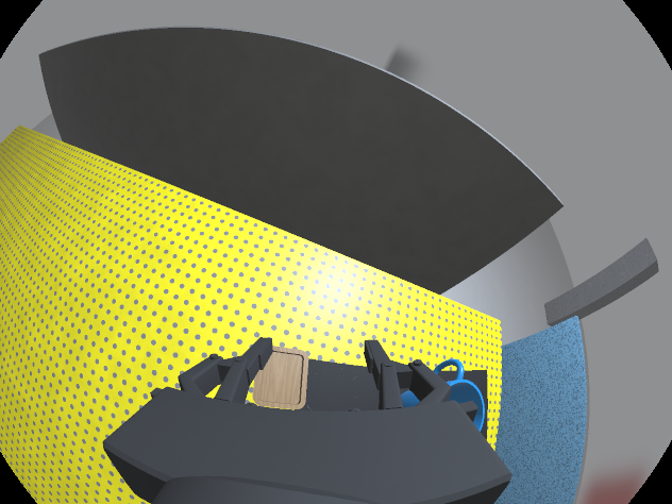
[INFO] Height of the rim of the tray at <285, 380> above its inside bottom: 0.4 inches
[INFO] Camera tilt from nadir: 37°
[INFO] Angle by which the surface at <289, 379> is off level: 0°
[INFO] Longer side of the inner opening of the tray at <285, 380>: 2.7 inches
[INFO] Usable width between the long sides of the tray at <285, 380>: 2.1 inches
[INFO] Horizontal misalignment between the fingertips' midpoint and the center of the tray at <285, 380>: 0.6 inches
